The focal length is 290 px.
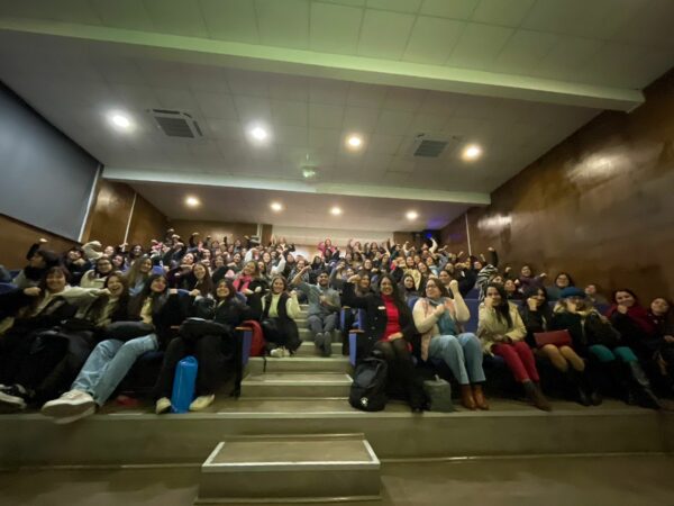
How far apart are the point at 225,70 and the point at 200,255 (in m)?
3.45

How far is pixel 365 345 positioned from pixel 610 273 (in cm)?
361

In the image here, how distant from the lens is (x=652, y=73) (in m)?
3.35

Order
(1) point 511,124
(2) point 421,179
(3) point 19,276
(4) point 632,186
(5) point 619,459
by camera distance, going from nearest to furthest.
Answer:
1. (5) point 619,459
2. (3) point 19,276
3. (4) point 632,186
4. (1) point 511,124
5. (2) point 421,179

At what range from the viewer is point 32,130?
4227 millimetres

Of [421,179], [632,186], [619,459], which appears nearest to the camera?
[619,459]

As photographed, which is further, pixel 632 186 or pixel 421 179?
pixel 421 179

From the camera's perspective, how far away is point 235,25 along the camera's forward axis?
115 inches

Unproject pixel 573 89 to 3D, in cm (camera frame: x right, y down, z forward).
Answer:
(287, -198, 346)

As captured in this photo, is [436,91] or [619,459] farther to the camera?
[436,91]

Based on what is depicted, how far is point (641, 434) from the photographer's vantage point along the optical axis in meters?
2.20

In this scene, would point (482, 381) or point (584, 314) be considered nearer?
point (482, 381)

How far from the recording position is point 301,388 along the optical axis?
241 centimetres

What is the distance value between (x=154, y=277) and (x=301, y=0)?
294 centimetres

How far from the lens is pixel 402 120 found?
4344 millimetres

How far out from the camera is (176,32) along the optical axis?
3002 mm

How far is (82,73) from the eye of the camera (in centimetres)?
360

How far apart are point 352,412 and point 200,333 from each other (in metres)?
1.31

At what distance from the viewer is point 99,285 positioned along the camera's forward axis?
3.30 meters

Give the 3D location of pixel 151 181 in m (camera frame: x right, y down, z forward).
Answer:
(-3.87, -1.48, 5.94)

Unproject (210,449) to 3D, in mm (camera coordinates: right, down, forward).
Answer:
(-840, 1303, 1897)

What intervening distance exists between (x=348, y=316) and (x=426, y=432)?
54.2 inches

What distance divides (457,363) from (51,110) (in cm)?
633
